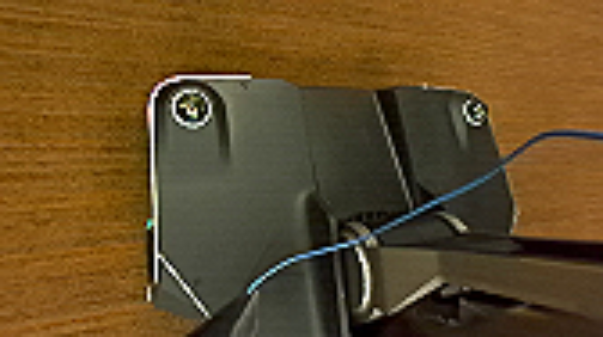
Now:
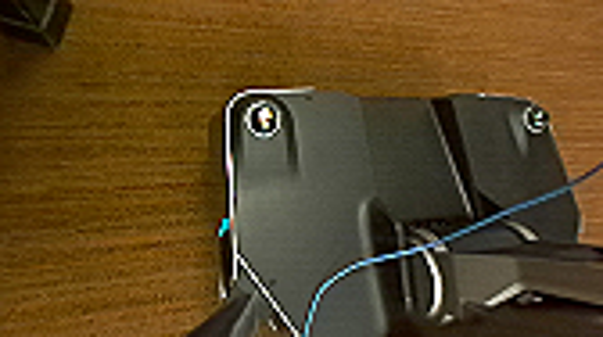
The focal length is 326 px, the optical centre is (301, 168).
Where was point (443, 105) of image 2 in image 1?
[386, 97]
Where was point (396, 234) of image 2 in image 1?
[330, 228]
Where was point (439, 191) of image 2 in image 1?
[380, 184]
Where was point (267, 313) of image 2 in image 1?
[192, 314]
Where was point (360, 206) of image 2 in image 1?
[297, 199]
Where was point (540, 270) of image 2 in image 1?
[460, 266]
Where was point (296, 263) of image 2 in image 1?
[224, 261]
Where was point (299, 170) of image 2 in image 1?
[232, 163]
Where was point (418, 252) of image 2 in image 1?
[350, 246]
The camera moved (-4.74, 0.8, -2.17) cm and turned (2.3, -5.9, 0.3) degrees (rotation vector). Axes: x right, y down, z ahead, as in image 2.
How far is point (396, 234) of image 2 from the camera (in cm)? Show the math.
In image 1: (330, 228)
Lens distortion: small
With the camera's turn undone = (330, 228) rotated by (-2.3, 5.9, -0.3) degrees = (365, 242)
Parallax in x = 365 - 396 = -31 px
Pixels from centre = 365 - 301 = 64 px
Depth = (focal length × move right - pixels from centre × move ahead) / parallax = (326 × (-4.74) - 64 × (-2.17)) / (-31) = (-1545.24 - (-138.88)) / (-31) = -1406.36 / (-31) = 45.4 cm
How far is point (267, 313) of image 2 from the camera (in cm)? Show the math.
In image 1: (192, 314)
Lens distortion: small
With the camera's turn undone = (192, 314) rotated by (-2.3, 5.9, -0.3) degrees = (227, 326)
Parallax in x = 227 - 267 = -40 px
Pixels from centre = 227 - 301 = -74 px
Depth = (focal length × move right - pixels from centre × move ahead) / parallax = (326 × (-4.74) - (-74) × (-2.17)) / (-40) = (-1545.24 - 160.58) / (-40) = -1705.82 / (-40) = 42.6 cm
